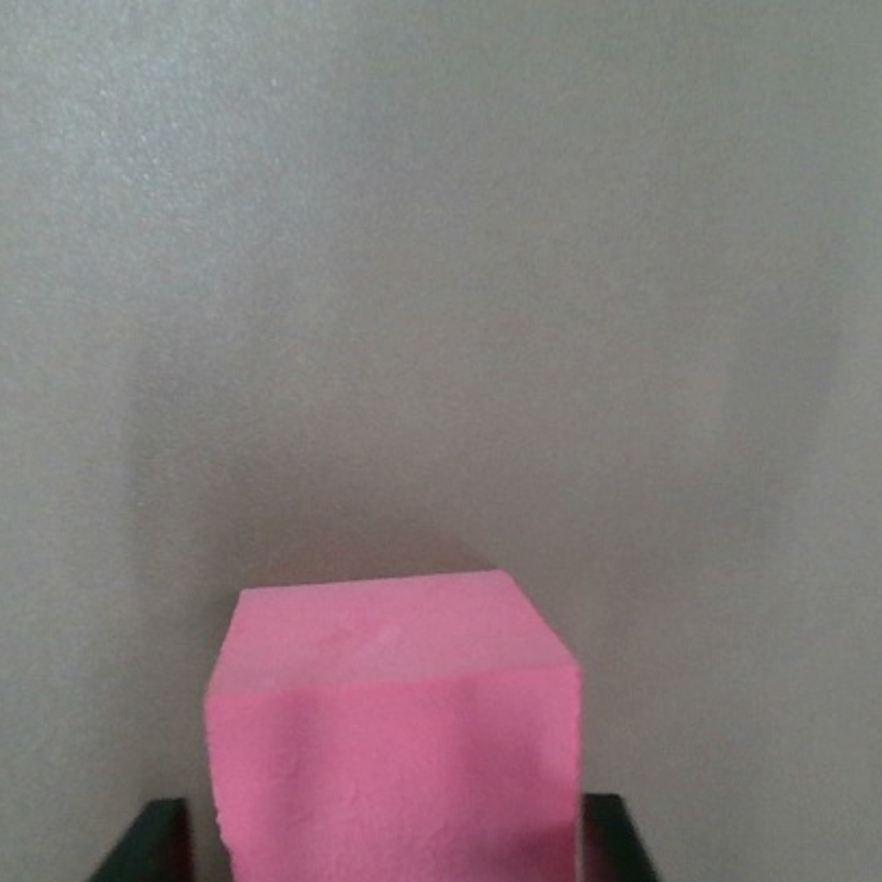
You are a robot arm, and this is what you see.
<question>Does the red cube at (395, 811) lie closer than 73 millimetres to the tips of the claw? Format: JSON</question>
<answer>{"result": true}</answer>
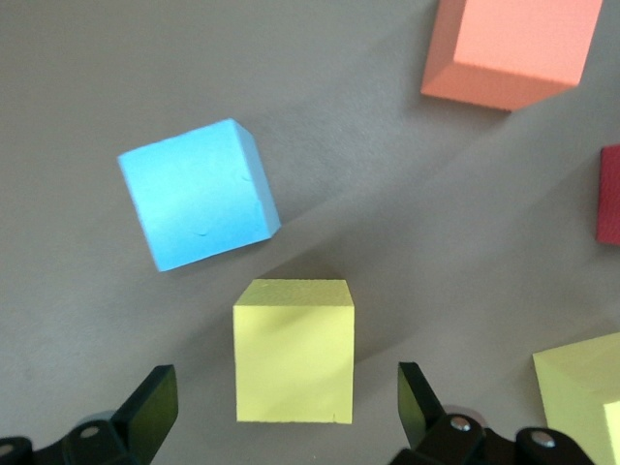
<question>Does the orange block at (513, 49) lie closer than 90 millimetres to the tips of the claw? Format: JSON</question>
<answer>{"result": false}</answer>
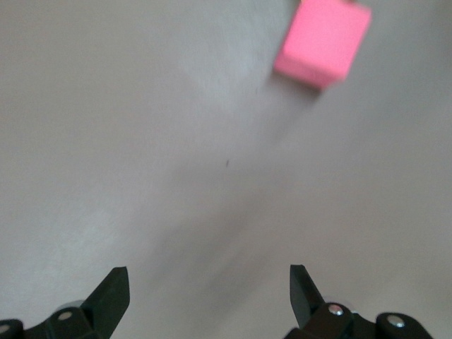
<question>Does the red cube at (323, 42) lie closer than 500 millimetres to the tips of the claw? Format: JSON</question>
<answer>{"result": true}</answer>
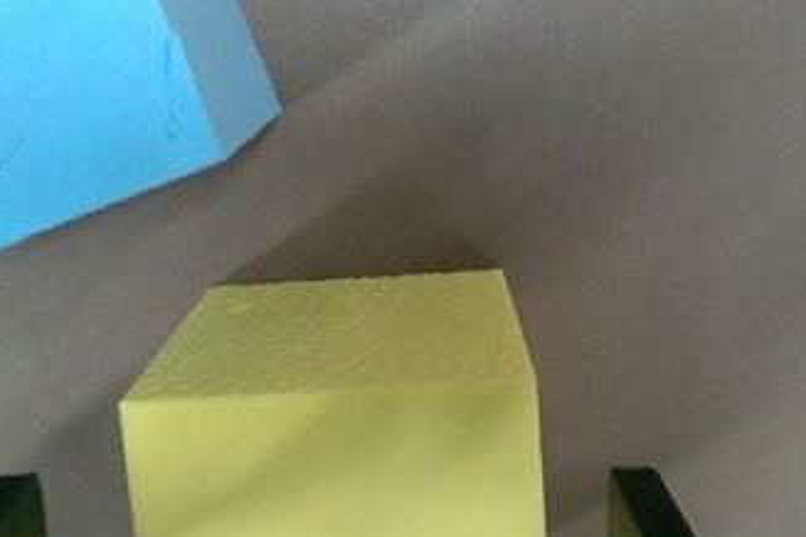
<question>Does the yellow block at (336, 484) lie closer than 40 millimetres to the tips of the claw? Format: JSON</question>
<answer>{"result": true}</answer>
